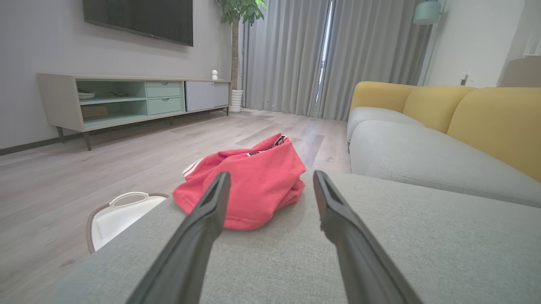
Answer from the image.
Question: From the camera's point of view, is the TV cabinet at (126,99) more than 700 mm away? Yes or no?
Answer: yes

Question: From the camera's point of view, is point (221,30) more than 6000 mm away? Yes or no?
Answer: no

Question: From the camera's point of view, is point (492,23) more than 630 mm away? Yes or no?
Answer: yes

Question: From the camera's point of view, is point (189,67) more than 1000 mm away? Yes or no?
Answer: yes

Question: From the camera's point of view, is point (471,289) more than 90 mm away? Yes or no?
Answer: yes

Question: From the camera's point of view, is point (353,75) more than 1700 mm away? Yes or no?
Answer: yes

